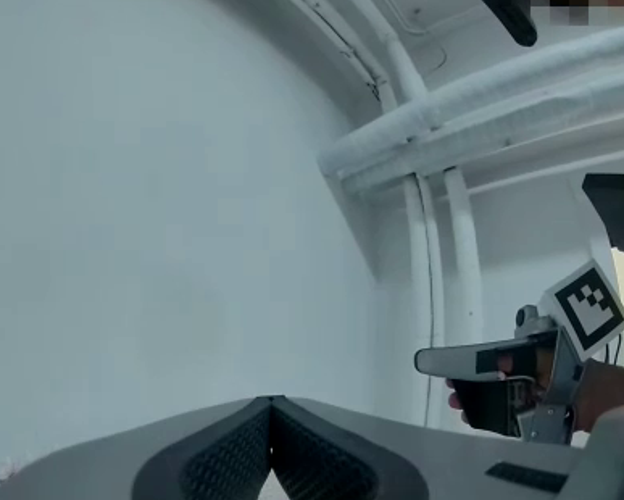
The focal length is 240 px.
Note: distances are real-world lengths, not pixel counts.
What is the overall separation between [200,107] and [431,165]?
3.156 feet

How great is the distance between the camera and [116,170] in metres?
0.465

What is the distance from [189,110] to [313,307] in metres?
0.809

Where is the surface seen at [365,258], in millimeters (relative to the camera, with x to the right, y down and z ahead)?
(285, 45, 1308)

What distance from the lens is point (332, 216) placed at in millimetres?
1145

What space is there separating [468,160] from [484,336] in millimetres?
764

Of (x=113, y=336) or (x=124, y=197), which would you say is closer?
(x=113, y=336)

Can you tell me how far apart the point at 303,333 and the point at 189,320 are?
0.432 meters

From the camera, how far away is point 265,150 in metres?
0.889

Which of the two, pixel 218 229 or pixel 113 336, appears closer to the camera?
pixel 113 336

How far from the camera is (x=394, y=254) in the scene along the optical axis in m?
1.378

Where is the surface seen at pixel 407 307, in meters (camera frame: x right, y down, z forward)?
(0.506, 0.292, 1.245)

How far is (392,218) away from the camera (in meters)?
1.438

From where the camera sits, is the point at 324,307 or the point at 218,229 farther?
the point at 324,307

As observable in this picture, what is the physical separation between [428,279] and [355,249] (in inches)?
15.18

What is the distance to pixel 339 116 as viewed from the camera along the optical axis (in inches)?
58.36

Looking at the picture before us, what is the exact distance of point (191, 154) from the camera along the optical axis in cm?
64.1

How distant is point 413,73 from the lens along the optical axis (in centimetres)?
97.6

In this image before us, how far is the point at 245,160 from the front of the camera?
0.802m

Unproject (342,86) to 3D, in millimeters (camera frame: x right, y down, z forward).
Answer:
(257, -1218, 1680)

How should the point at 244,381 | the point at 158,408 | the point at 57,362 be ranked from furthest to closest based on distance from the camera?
the point at 244,381, the point at 158,408, the point at 57,362

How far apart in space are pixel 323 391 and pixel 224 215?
2.431 ft

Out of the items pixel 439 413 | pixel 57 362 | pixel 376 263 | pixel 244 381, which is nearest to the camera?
pixel 57 362
